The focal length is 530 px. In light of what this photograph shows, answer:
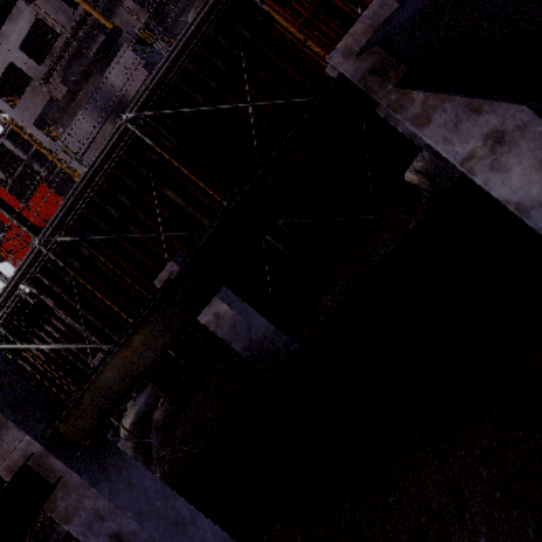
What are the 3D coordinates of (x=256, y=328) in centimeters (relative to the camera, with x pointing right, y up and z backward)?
(-29, -101, -1023)

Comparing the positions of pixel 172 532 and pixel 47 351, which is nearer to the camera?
pixel 172 532

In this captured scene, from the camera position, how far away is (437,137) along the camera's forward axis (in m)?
3.89

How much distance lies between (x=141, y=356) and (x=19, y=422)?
1.39m

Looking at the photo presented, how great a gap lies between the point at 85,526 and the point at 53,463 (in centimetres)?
73

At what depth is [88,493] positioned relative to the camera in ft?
17.6

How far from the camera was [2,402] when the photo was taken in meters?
5.25

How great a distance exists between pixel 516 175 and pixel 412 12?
2.83 metres

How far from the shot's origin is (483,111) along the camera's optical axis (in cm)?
380

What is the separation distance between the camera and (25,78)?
41125mm

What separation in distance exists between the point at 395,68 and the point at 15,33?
4055 centimetres

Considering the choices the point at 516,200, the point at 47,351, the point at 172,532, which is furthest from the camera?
the point at 47,351

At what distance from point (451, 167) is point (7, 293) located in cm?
1211

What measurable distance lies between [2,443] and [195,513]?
7.00ft

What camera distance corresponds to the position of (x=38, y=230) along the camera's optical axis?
15.7m

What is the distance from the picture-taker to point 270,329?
10.6 m

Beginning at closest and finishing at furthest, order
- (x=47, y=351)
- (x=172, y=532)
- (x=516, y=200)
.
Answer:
(x=516, y=200)
(x=172, y=532)
(x=47, y=351)

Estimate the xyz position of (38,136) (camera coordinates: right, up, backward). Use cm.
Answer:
(-1773, 1026, -3803)

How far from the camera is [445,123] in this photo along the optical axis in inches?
151

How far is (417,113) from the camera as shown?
12.6 feet

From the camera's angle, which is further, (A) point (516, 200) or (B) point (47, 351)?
(B) point (47, 351)

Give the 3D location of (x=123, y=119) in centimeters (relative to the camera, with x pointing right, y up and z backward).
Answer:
(-347, 355, -1177)
